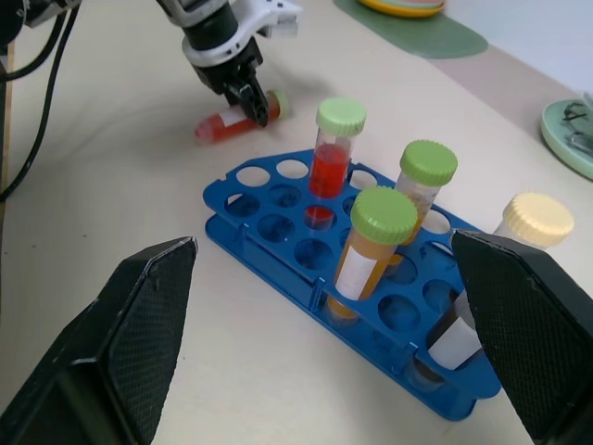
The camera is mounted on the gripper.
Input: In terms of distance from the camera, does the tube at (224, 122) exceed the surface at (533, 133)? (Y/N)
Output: N
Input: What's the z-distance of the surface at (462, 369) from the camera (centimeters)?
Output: roughly 21.1 centimeters
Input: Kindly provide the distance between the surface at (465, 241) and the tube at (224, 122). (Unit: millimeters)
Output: roughly 326 millimeters
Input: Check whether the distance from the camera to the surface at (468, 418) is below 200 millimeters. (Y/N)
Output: N
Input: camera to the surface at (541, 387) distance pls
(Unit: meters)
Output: roughly 0.066 meters
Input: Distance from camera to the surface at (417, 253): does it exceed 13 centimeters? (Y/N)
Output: Y
